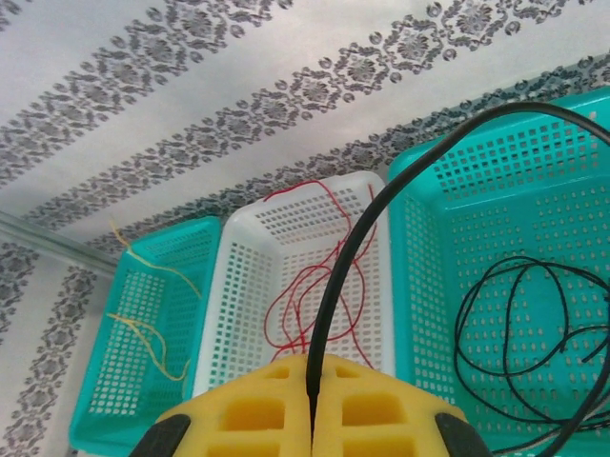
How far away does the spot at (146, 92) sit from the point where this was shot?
0.460 m

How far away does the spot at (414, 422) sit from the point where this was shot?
0.061 m

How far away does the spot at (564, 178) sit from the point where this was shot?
0.432 m

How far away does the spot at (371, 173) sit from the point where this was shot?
0.471 m

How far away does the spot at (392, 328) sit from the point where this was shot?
0.373 m

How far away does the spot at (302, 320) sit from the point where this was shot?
0.550 m

